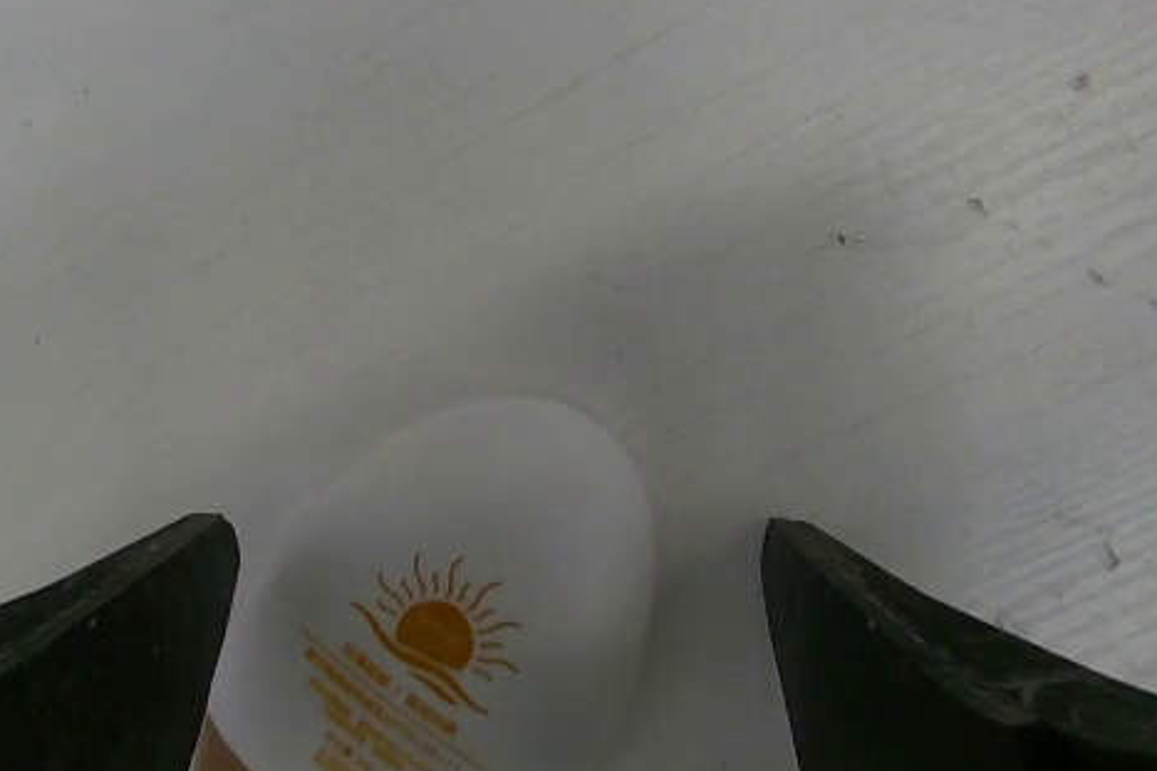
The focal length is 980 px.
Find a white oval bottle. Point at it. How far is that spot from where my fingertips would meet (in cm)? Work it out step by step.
Where the fingertips would meet: pixel (493, 543), depth ≈ 14.9 cm
White oval bottle: pixel (462, 573), depth ≈ 14.4 cm
Forward = object depth - fingertip depth = 14.4 - 14.9 = -0.5 cm
Right of the fingertips ≈ -0.5 cm
Down from the fingertips ≈ 0.4 cm
Distance = √(forward² + right² + down²) = √((-0.5)² + (-0.5)² + 0.4²) = 0.8 cm
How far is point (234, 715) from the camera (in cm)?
15.7
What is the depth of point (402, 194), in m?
0.161
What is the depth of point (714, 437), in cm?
15.2
